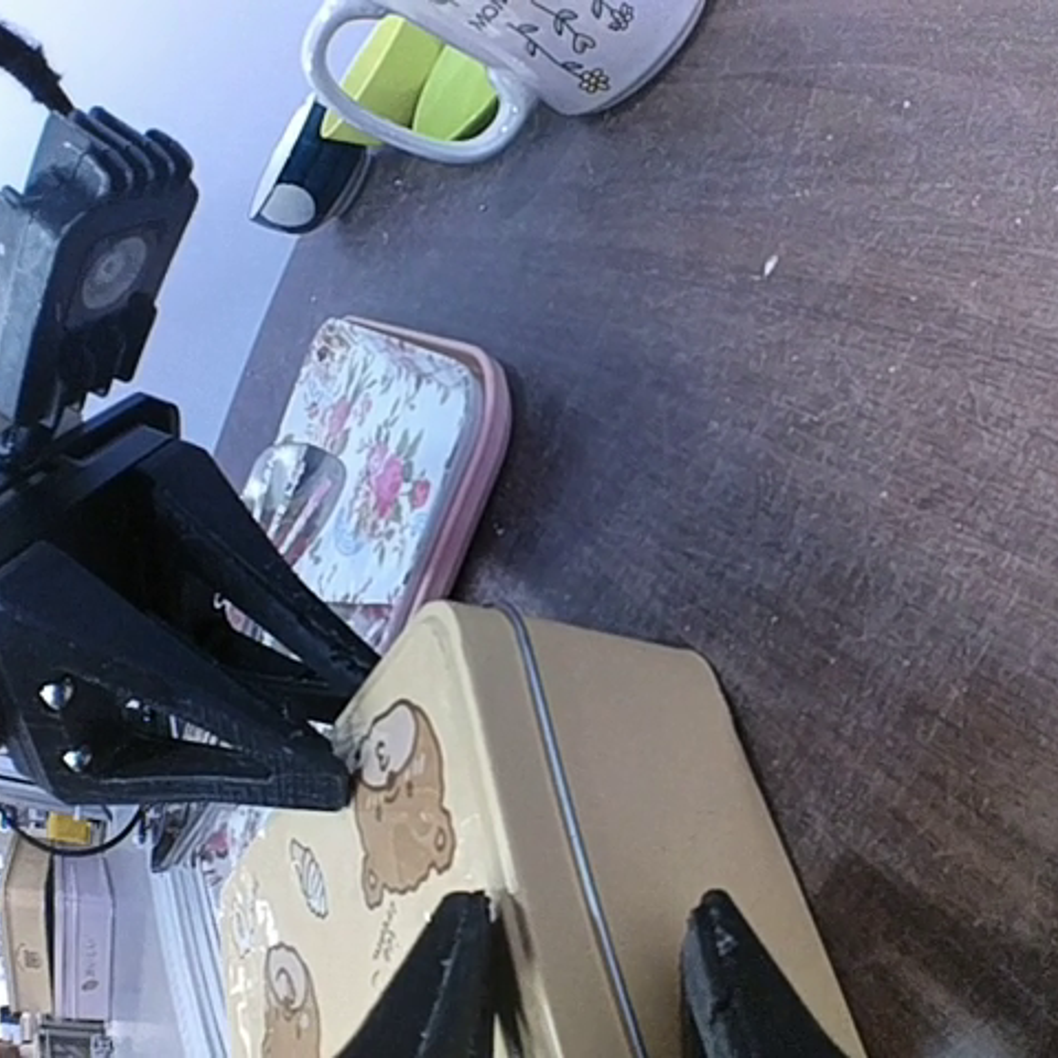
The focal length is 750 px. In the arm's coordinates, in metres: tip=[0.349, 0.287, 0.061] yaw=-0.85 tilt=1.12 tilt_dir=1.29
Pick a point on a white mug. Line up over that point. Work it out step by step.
White mug: pixel (578, 56)
Going straight down, the gripper lands at: (589, 924)
Offset right in the picture ≈ -0.015 m
Offset up in the picture ≈ 0.245 m
Picture right, in the arm's axes = (cos(yaw), sin(yaw)) = (cos(-0.85), sin(-0.85)) = (0.660, -0.751)
Picture up, in the arm's axes = (-sin(yaw), cos(yaw)) = (0.751, 0.660)
Move = offset right · picture right + offset up · picture up = -0.015 · (0.660, -0.751) + 0.245 · (0.751, 0.660) = (0.174, 0.173) m
New position = tip + move = (0.349, 0.287) + (0.174, 0.173) = (0.523, 0.460) m
Distance to move = √(0.174² + 0.173²) = 0.245 m
Already lined up (within 0.02 m)? 0.245 ≥ 0.02, so no
